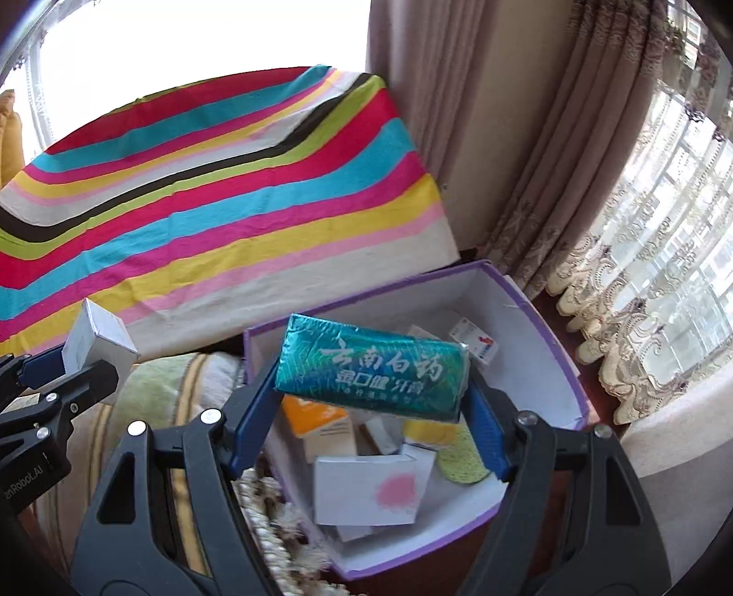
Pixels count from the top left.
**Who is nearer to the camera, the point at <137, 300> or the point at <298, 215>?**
point at <137, 300>

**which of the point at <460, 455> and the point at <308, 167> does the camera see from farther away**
point at <308, 167>

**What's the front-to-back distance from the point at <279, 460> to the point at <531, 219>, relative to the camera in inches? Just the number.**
25.1

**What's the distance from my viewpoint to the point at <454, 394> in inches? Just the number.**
3.4

